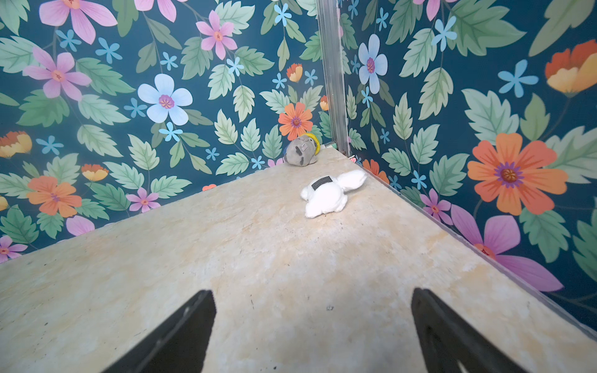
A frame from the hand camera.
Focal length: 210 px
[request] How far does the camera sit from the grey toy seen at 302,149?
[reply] 46 centimeters.
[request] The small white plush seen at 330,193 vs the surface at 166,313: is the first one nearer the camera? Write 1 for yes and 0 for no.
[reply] 0
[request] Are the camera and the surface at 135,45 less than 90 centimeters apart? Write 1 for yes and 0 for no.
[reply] 1
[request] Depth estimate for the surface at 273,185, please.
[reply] 44 centimeters.
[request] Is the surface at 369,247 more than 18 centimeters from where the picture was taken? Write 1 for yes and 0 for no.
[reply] 1
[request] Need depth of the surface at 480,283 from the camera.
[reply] 21 centimeters.
